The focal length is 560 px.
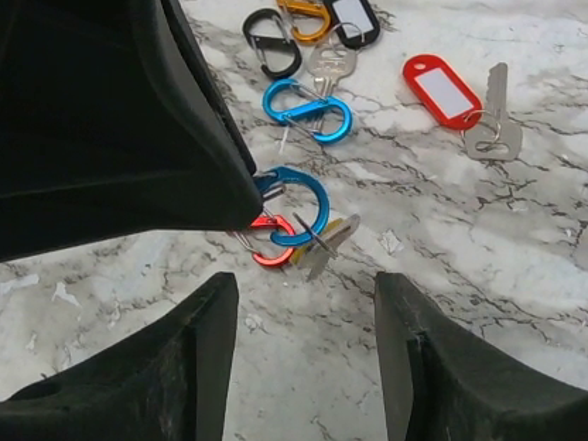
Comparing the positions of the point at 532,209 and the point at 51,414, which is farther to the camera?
the point at 532,209

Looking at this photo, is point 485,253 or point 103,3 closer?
point 103,3

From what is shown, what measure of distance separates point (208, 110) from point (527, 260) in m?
0.16

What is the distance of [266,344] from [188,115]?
150mm

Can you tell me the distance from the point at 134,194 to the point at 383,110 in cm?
16.1

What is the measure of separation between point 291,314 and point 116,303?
0.278ft

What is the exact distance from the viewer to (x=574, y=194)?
22.5cm

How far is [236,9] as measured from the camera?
317 mm

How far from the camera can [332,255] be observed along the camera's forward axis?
243 mm

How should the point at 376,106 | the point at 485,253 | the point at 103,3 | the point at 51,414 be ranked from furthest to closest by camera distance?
the point at 376,106 → the point at 485,253 → the point at 103,3 → the point at 51,414

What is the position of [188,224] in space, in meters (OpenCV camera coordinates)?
(-0.027, 0.001, 0.148)

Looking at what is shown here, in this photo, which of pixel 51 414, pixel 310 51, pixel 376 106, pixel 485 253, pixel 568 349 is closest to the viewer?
pixel 51 414

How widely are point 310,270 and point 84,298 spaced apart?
0.361ft

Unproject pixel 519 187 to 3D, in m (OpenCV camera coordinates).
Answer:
(0.097, -0.014, 0.232)

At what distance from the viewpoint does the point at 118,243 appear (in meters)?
0.28

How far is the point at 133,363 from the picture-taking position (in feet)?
0.28

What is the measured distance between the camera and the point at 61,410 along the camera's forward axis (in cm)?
5.9

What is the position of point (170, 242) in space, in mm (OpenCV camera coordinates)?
(-58, 10, 268)

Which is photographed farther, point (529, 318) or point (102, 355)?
point (529, 318)

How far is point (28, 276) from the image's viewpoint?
11.13 inches

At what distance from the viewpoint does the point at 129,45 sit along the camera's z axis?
0.09 m

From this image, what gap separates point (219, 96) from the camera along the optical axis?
0.13 metres

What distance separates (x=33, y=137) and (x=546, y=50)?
234 mm
